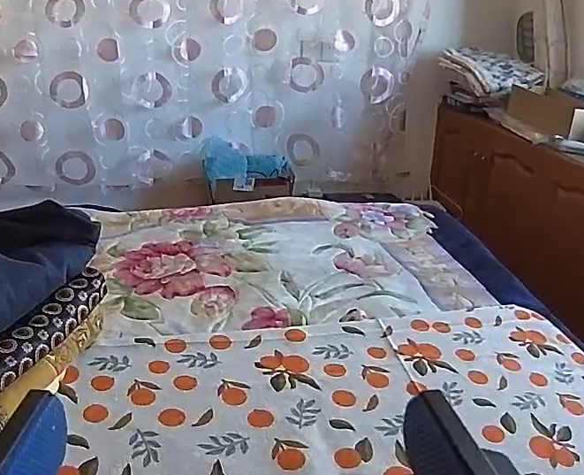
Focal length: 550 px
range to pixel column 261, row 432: 15.3 inches
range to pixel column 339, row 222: 58.7 inches
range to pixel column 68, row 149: 78.7 inches
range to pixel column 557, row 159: 65.0 inches
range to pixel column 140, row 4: 73.2 inches
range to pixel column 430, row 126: 91.6 inches
